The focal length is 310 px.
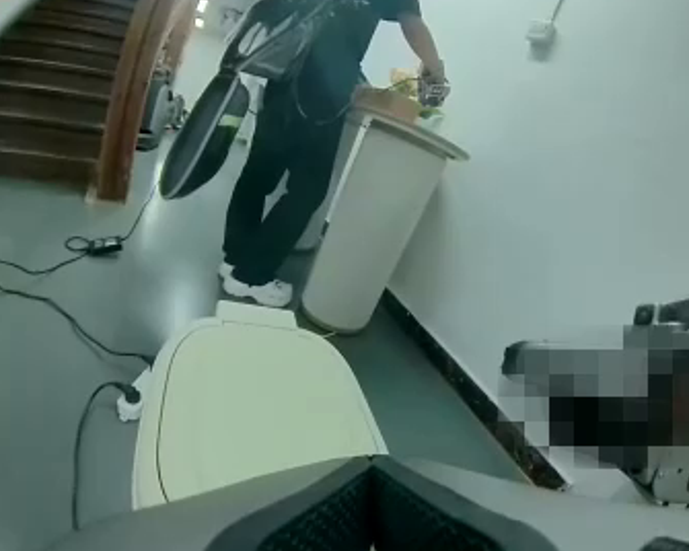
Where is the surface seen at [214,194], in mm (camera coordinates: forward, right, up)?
(2181, -947, 597)

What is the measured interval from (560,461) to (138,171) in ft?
9.540

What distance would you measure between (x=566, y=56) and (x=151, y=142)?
3.209 m

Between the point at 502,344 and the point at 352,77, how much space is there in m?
1.087

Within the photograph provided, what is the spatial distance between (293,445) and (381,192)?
0.895 metres

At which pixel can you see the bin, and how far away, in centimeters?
(256,410), 27.4 centimeters

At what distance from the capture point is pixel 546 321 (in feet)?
2.958

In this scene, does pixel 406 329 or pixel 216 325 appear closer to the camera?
pixel 216 325

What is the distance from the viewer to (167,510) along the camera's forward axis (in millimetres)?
64

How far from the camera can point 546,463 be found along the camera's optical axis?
807mm

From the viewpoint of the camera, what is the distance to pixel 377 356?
47.02 inches

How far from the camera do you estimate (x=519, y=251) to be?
1016mm

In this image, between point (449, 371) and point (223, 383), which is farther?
point (449, 371)

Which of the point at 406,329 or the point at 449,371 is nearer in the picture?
the point at 449,371

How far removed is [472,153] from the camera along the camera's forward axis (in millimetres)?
1229

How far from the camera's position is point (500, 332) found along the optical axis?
1043 mm

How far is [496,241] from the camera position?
109.8 cm

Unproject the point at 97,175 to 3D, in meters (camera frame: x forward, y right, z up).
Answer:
(1.418, -1.321, 0.544)
